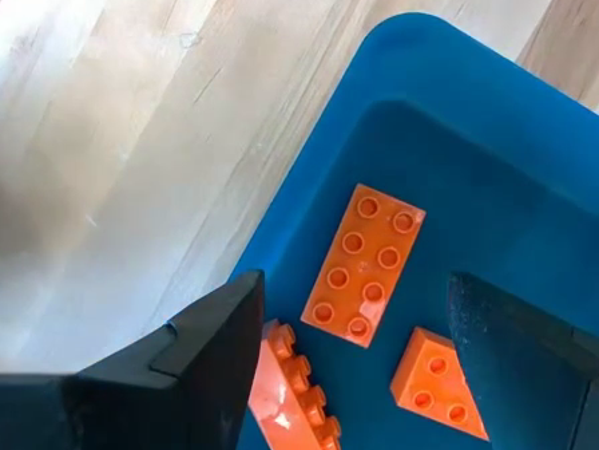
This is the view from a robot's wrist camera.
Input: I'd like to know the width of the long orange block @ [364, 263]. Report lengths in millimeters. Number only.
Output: 31
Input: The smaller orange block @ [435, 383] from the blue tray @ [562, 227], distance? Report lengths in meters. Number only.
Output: 0.094
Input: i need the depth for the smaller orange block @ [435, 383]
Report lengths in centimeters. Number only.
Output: 18.5
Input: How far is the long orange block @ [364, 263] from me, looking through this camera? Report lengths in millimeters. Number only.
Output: 183
